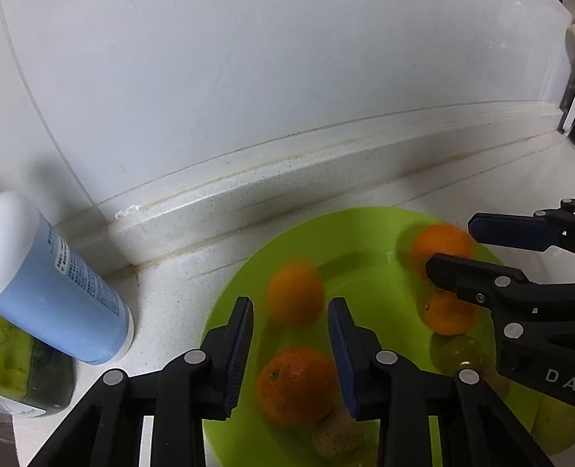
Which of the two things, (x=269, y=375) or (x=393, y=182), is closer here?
(x=269, y=375)

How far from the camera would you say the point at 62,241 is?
115mm

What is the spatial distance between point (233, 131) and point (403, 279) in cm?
15.3

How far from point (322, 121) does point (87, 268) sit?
18.8cm

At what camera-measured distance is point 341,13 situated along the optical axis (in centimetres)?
13.3

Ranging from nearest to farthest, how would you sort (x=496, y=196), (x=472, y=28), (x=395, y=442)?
(x=395, y=442) → (x=472, y=28) → (x=496, y=196)

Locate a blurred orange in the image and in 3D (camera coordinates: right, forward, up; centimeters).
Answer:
(295, 293), at (0.4, 15.4, -3.3)

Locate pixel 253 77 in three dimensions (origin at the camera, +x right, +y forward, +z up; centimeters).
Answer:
(-2.1, 15.1, 9.5)

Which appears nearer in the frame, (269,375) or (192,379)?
(192,379)

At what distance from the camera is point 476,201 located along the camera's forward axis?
0.740ft

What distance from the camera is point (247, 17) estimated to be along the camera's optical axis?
120mm

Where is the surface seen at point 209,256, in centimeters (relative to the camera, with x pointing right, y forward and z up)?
(-6.1, 21.1, -1.8)

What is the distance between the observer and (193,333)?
0.173 metres

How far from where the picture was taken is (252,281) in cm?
17.2

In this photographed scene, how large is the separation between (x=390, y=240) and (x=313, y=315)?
0.078 m

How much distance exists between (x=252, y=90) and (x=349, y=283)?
0.461 feet

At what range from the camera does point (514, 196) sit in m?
0.227

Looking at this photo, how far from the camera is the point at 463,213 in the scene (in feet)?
0.713
